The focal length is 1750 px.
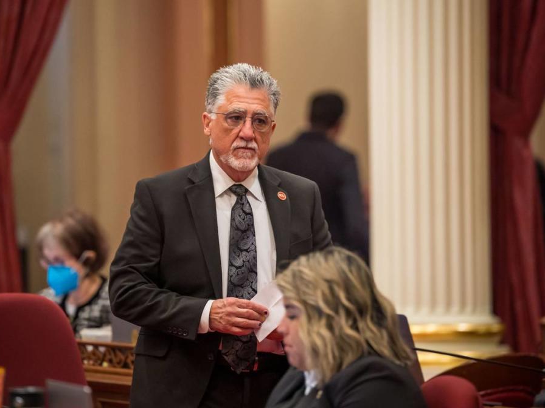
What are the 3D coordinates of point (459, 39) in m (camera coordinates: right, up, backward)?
(0.91, 0.80, -8.46)

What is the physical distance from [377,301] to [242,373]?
2.90ft

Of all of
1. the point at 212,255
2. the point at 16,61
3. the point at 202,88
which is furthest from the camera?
the point at 202,88

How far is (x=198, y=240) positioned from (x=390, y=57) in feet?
12.8

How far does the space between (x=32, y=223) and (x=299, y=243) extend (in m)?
8.49

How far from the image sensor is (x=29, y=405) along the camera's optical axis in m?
3.73

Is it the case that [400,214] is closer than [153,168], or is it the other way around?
[400,214]

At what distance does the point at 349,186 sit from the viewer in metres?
9.64

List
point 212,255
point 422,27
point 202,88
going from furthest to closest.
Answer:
point 202,88
point 422,27
point 212,255

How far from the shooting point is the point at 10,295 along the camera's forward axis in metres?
5.63

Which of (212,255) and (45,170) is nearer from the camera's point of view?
(212,255)

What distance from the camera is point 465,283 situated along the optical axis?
8.49 m

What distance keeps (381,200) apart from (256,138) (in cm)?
377

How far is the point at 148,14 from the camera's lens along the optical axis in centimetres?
1209

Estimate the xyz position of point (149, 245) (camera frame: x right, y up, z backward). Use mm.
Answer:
(-330, -112, -4700)

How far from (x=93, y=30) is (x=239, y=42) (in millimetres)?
1072

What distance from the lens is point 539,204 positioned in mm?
10207

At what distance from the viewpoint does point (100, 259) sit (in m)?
8.17

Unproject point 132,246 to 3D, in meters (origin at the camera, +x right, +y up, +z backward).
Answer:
(-0.37, -0.12, -4.69)

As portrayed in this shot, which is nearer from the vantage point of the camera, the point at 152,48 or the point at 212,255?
the point at 212,255

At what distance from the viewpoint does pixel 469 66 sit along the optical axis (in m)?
8.49

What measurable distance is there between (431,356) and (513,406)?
1589 mm

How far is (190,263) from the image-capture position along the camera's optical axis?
15.4 feet
